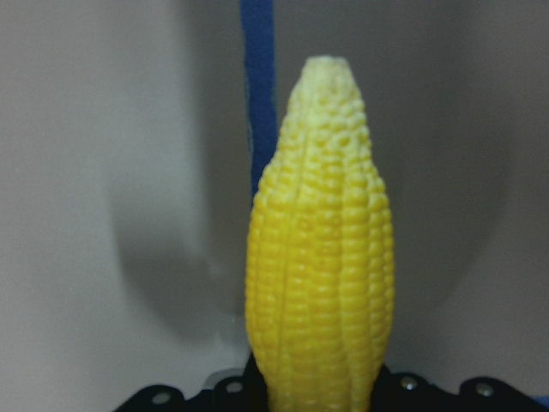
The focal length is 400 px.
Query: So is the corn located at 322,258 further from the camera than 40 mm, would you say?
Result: yes
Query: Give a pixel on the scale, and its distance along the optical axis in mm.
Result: There isn't a scale in this view.
